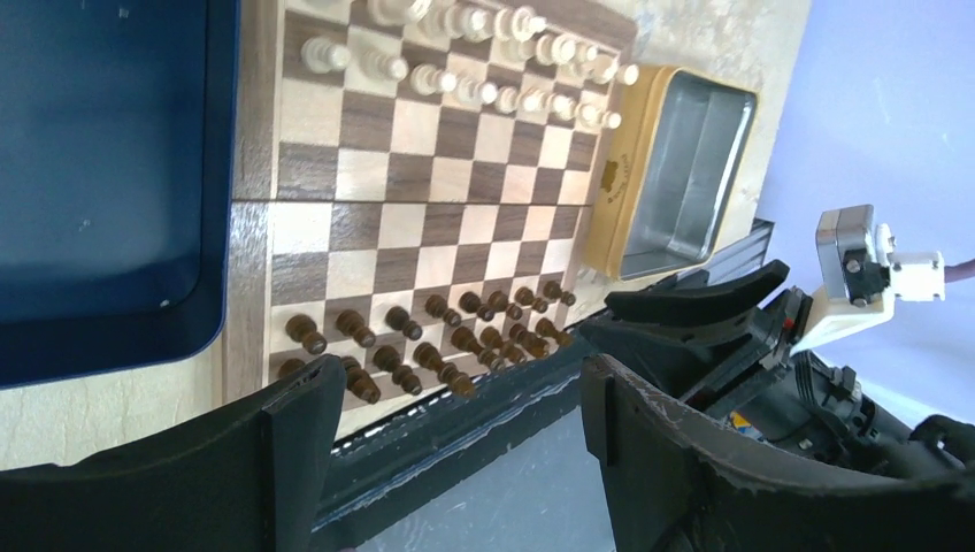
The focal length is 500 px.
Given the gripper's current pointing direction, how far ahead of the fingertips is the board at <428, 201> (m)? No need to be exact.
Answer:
0.16 meters
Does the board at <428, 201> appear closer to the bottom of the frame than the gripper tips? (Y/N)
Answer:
N
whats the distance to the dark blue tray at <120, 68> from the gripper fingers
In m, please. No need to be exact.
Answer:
0.20 meters
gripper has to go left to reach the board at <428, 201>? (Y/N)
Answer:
Y
